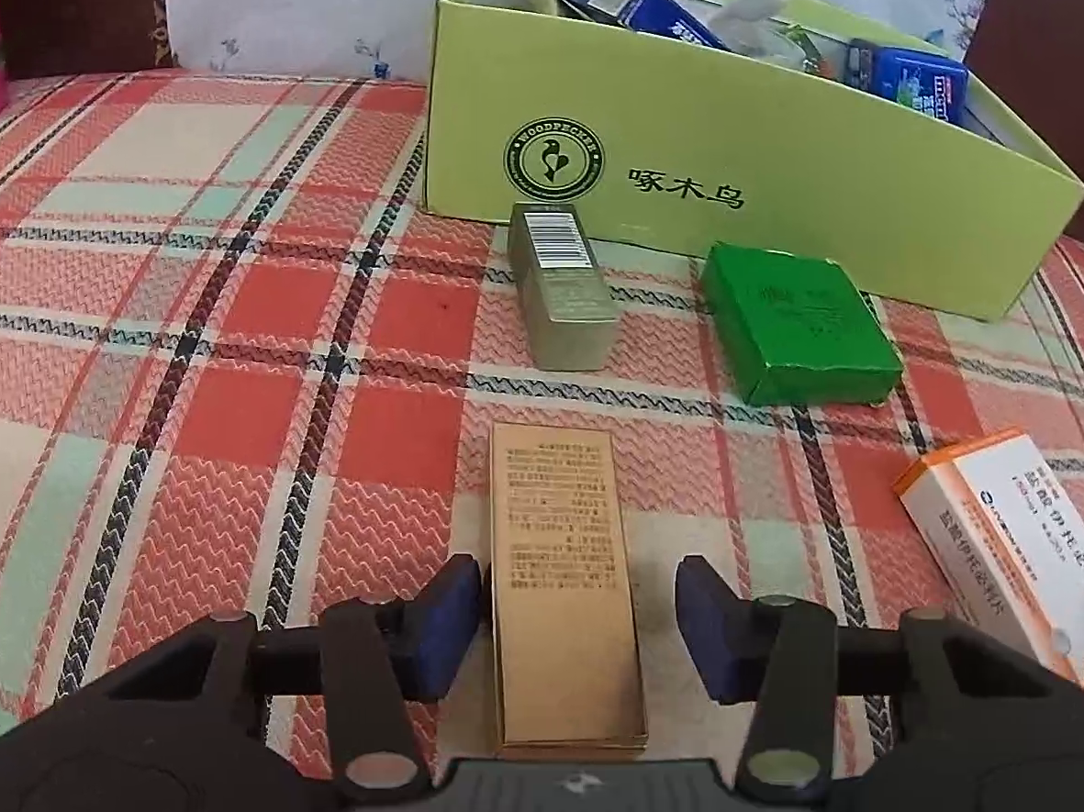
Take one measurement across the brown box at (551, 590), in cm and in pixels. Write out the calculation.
Physical size: about 2.8 cm
Opposite edges: (492, 593), (629, 588)
Apparent size = sqrt((629 - 492)^2 + (593 - 588)^2) = 137 px
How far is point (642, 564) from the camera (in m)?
0.18
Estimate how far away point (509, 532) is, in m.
0.14
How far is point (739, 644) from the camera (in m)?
0.10
